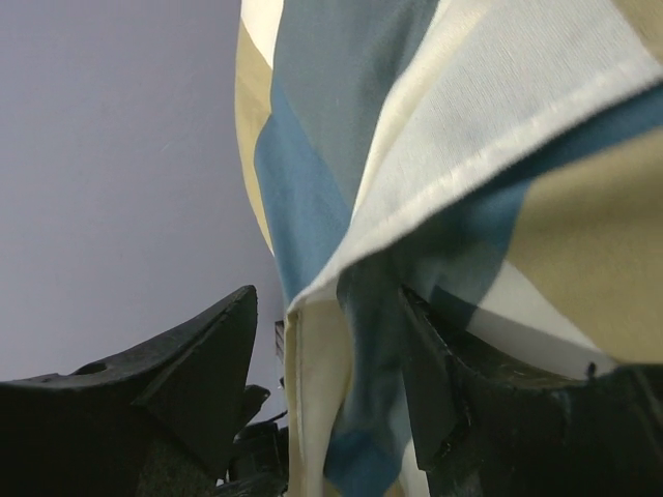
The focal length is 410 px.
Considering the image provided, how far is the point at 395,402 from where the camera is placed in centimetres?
17.8

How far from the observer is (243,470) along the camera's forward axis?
480 mm

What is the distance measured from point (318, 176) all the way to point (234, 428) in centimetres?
14.8

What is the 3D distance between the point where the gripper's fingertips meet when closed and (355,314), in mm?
21

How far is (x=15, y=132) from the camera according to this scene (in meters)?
0.59

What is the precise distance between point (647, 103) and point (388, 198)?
2.60 inches

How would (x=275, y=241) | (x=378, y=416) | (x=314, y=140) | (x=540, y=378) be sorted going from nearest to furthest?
(x=540, y=378) < (x=378, y=416) < (x=314, y=140) < (x=275, y=241)

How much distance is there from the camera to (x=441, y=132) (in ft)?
0.36

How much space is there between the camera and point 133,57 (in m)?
0.62

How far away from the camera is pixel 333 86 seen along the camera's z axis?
20.3 cm

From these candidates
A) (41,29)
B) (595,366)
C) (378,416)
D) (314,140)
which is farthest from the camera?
(41,29)

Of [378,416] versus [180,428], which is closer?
[180,428]

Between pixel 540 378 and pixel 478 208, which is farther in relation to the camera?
pixel 478 208

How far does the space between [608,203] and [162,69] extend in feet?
2.33

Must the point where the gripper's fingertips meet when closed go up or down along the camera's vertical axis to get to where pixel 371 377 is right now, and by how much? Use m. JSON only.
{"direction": "down", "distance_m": 0.038}

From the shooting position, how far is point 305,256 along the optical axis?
0.864ft

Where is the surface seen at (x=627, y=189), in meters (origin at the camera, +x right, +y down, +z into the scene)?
(0.056, -0.011, 0.079)

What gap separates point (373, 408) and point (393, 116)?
0.12 metres

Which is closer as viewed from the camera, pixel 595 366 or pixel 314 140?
pixel 595 366

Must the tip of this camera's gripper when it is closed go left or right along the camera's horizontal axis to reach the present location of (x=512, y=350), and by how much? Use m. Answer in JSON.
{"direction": "right", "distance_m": 0.052}

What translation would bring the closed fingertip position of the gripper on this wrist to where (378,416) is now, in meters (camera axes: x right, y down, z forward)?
(0.023, 0.059, 0.035)

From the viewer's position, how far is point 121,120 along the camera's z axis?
2.085 ft

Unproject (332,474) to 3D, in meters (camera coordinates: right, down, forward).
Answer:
(-0.004, 0.109, 0.194)

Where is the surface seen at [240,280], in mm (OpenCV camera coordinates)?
(-185, 63, 761)

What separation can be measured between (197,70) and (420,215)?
665mm

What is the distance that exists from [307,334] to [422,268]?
0.06m

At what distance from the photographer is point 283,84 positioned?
0.873 ft
